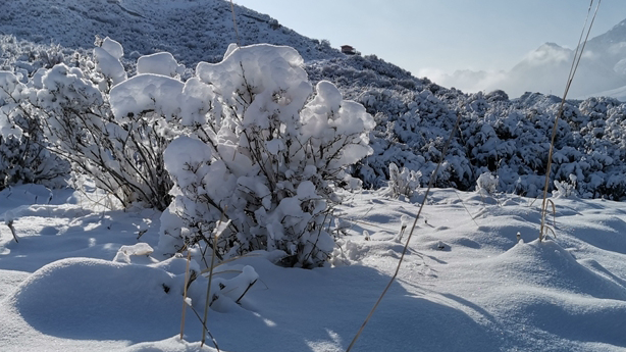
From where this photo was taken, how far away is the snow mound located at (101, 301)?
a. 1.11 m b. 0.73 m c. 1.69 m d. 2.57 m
c
